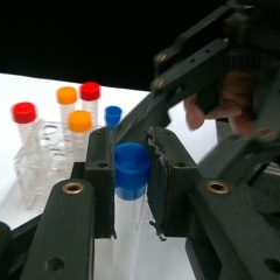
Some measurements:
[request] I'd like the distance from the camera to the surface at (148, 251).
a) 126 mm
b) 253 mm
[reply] b
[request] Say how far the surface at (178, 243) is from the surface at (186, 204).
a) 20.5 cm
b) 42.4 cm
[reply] a
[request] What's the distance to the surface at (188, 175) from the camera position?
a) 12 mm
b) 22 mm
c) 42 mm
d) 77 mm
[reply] d
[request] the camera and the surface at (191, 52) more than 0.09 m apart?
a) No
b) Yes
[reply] b
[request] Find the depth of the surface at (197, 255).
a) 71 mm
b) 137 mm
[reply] a
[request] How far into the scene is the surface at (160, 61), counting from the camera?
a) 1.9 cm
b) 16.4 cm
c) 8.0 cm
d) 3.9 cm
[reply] b
